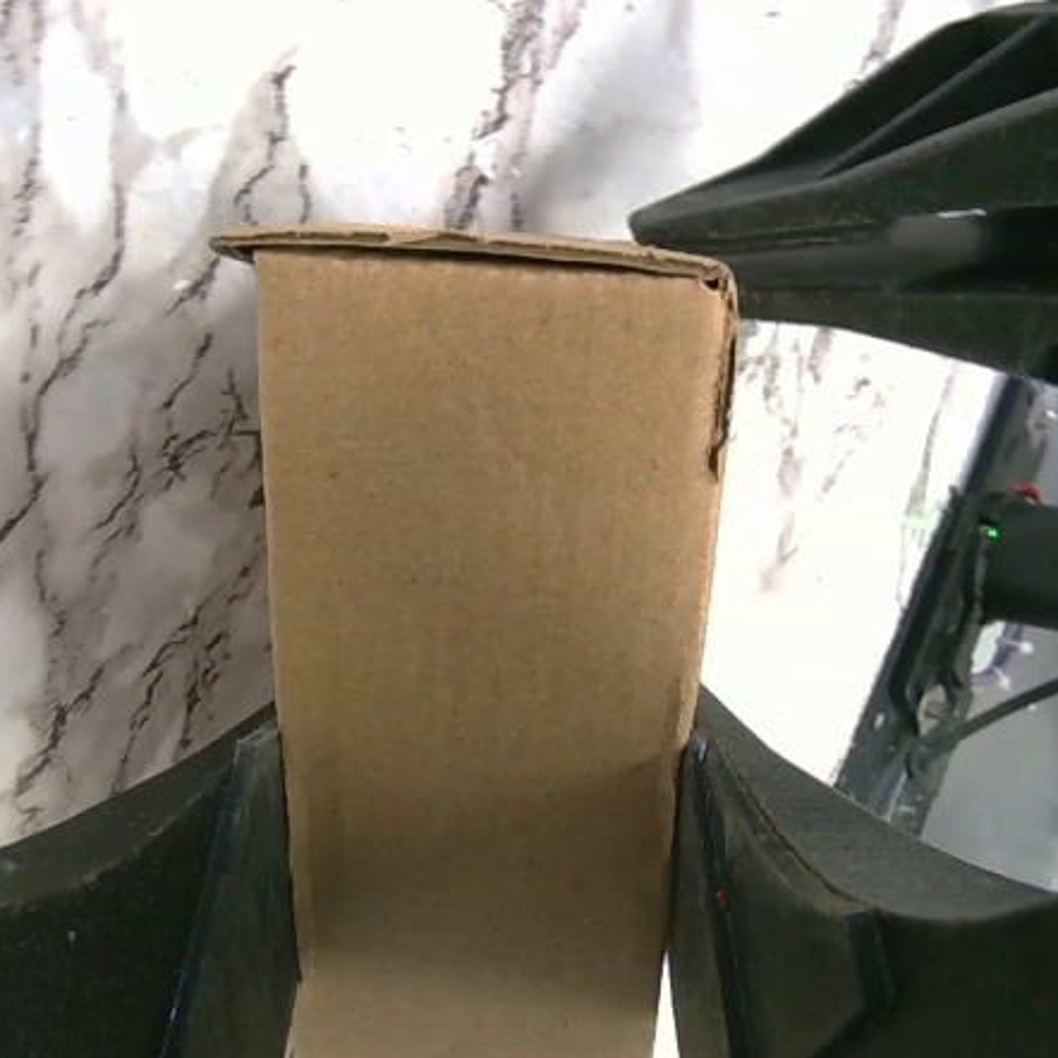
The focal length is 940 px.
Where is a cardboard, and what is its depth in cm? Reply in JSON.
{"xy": [496, 410], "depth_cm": 9.9}
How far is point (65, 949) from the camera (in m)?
0.06
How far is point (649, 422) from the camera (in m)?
0.10
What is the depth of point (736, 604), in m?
0.32
